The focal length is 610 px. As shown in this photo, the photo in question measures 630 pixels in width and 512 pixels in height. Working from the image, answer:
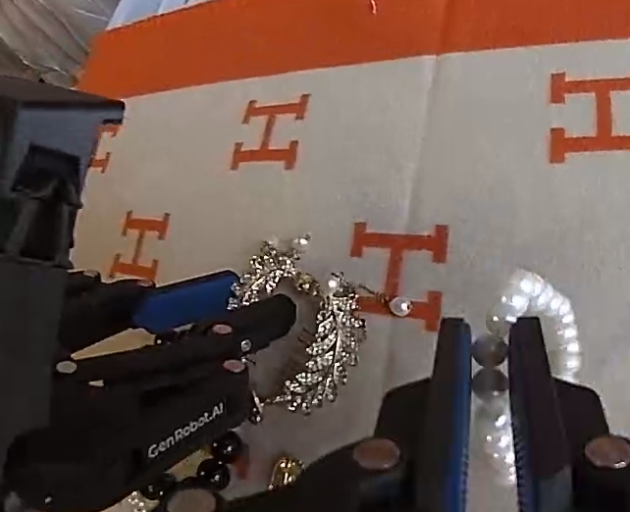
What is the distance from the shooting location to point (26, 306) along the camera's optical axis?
13.8cm

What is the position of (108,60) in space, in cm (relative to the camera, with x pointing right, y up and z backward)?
(-18.1, 15.3, -46.6)

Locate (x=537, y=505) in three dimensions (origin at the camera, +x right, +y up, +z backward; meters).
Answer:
(0.027, -0.033, -0.070)

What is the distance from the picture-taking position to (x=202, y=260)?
0.32 meters

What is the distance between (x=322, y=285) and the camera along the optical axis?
0.26 metres

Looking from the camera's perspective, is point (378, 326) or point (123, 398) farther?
point (378, 326)

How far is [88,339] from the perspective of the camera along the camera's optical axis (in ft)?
0.76

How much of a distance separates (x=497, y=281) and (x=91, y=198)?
0.30 metres

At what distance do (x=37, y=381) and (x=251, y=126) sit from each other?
21.5 centimetres

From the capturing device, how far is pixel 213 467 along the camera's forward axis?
25.8 cm

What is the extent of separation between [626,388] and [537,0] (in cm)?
18.2

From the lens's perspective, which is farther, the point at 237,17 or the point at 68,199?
the point at 237,17

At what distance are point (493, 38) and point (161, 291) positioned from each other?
187 mm

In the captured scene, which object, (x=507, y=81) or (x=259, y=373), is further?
(x=259, y=373)

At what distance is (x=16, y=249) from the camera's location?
5.24 inches

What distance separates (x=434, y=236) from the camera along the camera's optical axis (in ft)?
0.79

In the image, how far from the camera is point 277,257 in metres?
0.28
